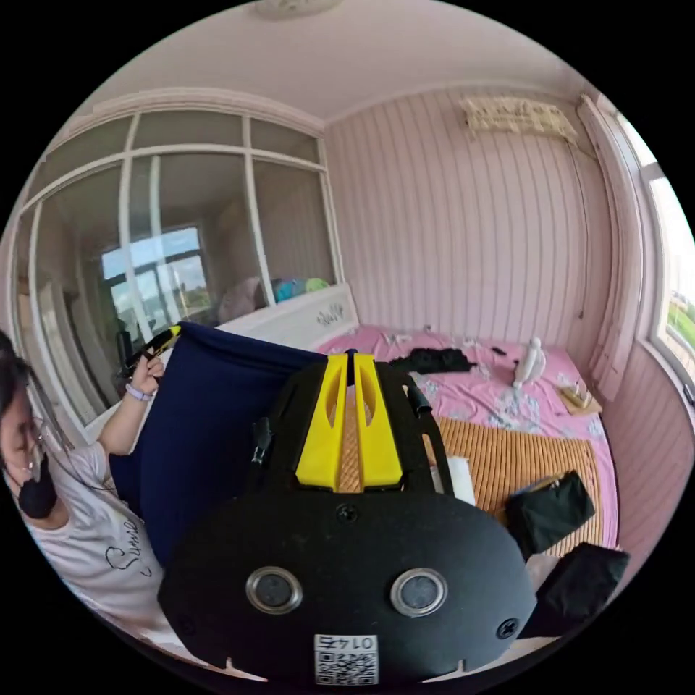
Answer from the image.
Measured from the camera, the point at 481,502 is 54 cm away.
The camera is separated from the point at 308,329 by 179 cm.
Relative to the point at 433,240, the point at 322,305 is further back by 41 cm.
